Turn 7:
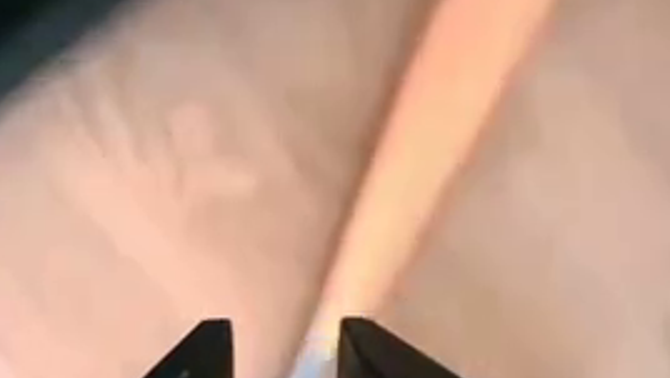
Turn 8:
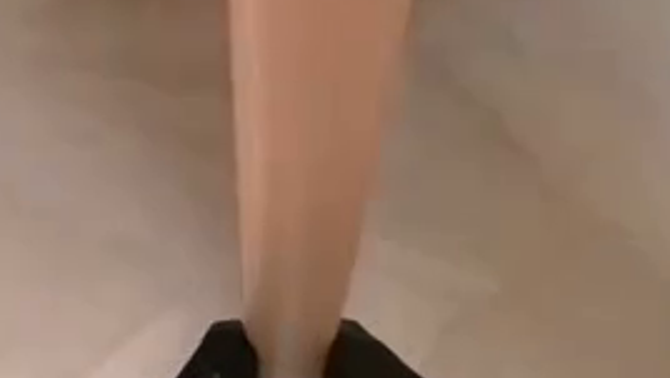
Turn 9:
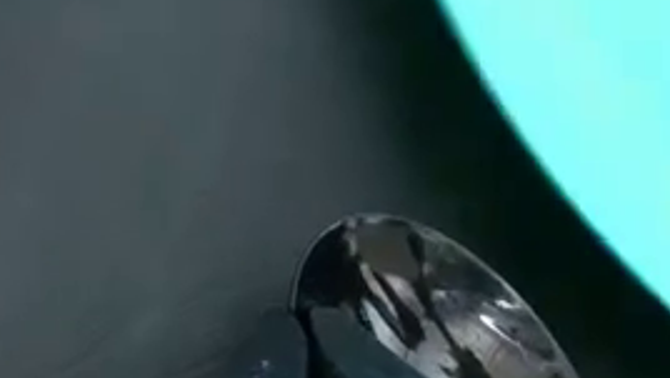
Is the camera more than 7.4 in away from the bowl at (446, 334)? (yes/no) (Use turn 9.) No
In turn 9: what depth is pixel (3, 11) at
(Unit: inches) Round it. Pixel (3, 11) sits about 5 in away.
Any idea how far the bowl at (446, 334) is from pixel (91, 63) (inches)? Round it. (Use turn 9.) The distance is about 3 in.
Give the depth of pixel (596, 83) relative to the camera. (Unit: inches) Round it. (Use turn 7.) I'd say 7 in.
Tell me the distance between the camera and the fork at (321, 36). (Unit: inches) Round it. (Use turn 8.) It's roughly 3 in from the lens.
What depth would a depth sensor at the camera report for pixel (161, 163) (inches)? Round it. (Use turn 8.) Roughly 4 in from the viewpoint.
